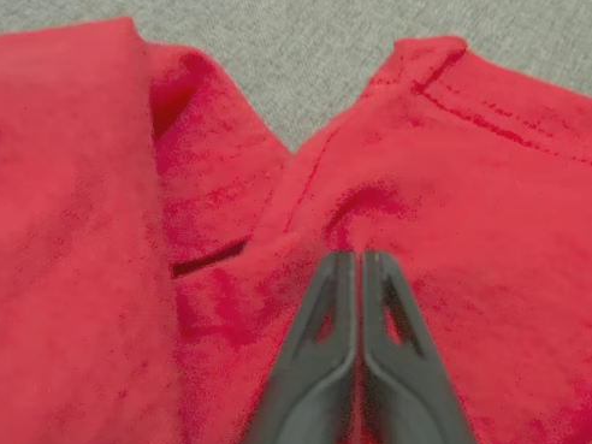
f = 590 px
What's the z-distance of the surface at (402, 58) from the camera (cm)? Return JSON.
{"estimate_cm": 15.6}
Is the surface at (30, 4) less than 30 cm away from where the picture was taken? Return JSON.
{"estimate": true}
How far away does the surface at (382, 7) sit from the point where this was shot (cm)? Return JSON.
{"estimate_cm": 17.5}
